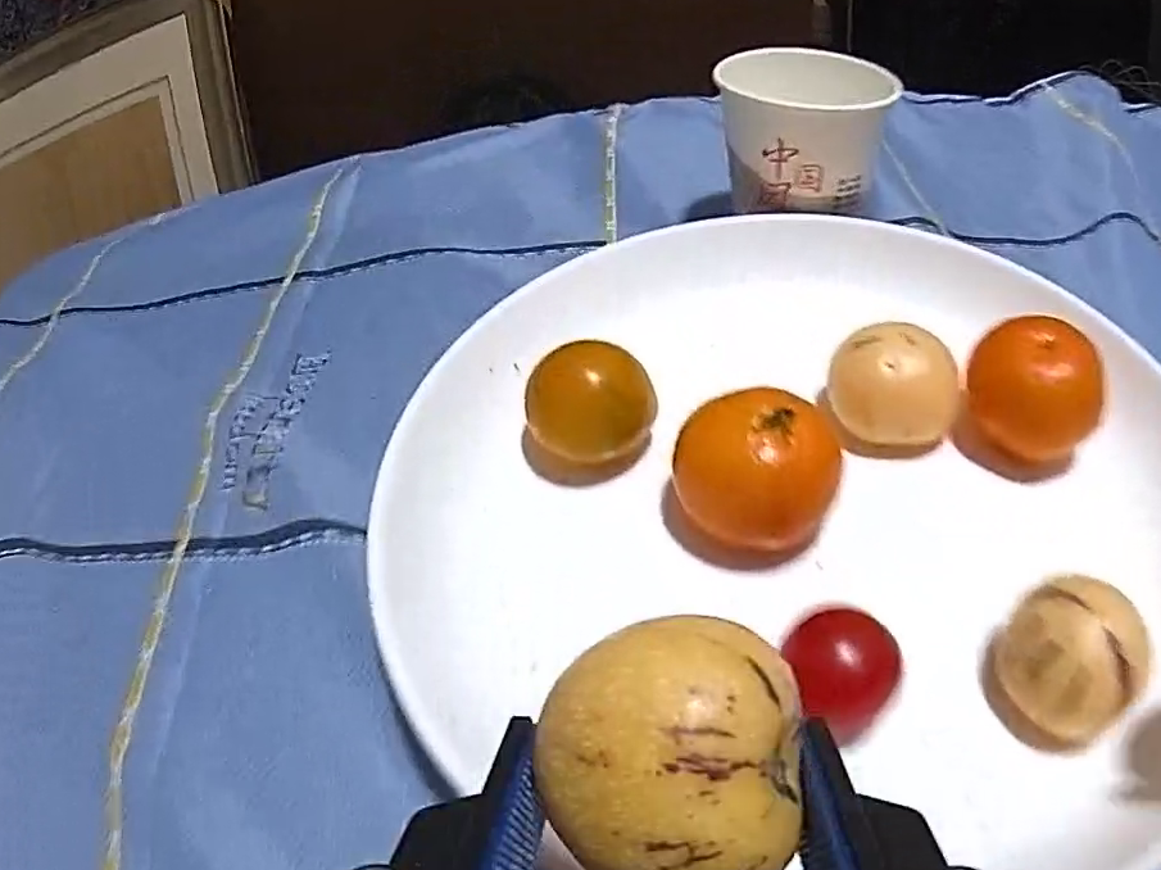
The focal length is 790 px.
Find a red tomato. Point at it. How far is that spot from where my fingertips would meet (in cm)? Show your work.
Where the fingertips would meet: pixel (663, 752), depth ~ 13.1 cm
Red tomato: pixel (840, 661), depth ~ 17.3 cm
Forward = object depth - fingertip depth = 17.3 - 13.1 = 4.2 cm
Right of the fingertips ~ 4.0 cm
Down from the fingertips ~ -0.9 cm
Straight-line distance = sqrt(forward**2 + right**2 + down**2) = sqrt(4.2**2 + 4.0**2 + (-0.9)**2) = 5.9 cm
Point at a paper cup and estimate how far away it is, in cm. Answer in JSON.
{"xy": [806, 132], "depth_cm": 25.7}
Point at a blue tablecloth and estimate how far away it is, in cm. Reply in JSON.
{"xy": [75, 524], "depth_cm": 24.4}
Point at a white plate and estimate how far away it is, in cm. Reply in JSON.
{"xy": [472, 524], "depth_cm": 22.1}
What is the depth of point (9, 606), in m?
0.219
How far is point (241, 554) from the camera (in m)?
0.235
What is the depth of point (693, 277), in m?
0.278
